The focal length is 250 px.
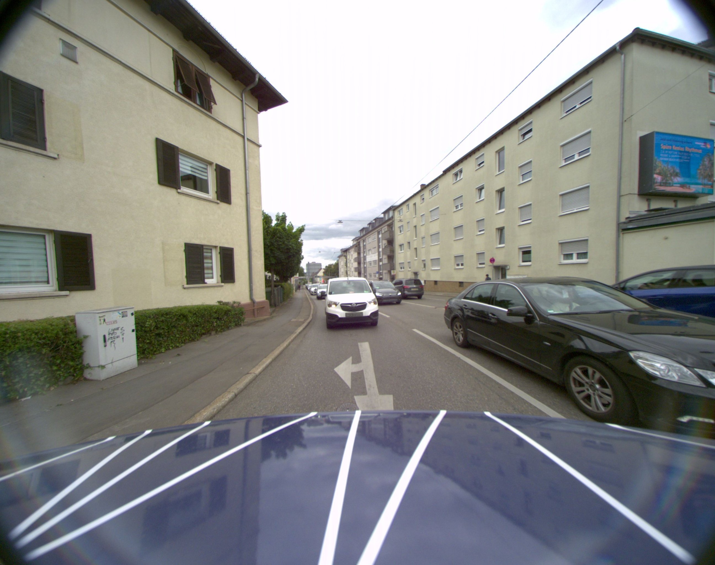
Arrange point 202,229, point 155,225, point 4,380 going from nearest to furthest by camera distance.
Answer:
point 4,380, point 155,225, point 202,229

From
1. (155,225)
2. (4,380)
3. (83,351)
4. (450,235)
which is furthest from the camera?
(450,235)

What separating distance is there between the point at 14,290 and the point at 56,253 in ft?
3.21

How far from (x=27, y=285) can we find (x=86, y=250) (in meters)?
1.15

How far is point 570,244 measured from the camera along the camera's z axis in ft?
48.4

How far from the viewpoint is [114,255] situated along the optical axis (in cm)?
625

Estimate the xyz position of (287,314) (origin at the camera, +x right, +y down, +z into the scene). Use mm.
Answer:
(-3811, 1572, 13440)

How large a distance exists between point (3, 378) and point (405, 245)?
123ft

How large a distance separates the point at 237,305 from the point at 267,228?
6.22m

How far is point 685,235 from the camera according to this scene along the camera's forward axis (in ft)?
33.6

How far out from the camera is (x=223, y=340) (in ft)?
23.2

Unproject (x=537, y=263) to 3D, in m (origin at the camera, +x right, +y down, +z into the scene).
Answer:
(11.92, -1.47, 16.73)

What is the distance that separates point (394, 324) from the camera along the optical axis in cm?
941

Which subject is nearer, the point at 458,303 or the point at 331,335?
the point at 458,303

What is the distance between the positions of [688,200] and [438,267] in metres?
18.3

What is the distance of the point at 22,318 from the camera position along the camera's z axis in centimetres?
495

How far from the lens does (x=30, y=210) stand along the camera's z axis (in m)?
5.05

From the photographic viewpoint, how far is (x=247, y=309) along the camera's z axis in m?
9.88

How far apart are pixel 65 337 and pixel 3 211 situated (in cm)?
350

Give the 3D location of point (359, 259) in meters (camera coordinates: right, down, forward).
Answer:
(0.17, -6.87, 66.99)

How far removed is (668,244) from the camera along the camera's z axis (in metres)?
10.7

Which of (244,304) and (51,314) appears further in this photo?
(244,304)
